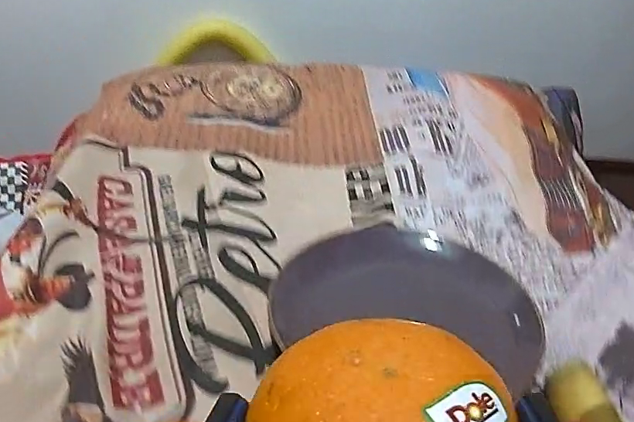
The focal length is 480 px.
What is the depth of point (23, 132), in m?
1.083
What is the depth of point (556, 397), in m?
0.292
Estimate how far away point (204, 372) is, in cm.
28.2
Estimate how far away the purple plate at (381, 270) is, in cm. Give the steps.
Physical size ≈ 19.7 cm
Edge pixels: (279, 274), (543, 330)
Size in pixels = √((543 - 279)² + (330 - 274)²) = 270 px
Depth = focal length · physical size / size in pixels = 480 · 19.7 / 270 = 35.0 cm
